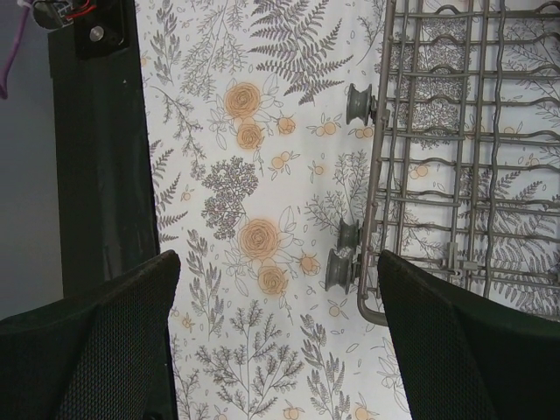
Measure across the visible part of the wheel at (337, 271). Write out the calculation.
Physical size ~ 1.8 cm
Opposite edges: (326, 270), (354, 273)
Size in the image = sqrt((354 - 326)**2 + (273 - 270)**2) = 28 px
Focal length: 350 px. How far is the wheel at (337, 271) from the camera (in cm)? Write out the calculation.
Depth = focal length * physical size / size in the image = 350 * 1.8 / 28 = 22.5 cm
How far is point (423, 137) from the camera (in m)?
0.30
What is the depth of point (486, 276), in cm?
27.7
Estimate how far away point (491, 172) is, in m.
0.29
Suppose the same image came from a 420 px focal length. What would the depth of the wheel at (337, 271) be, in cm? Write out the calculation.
Depth = focal length * physical size / size in the image = 420 * 1.8 / 28 = 27.0 cm
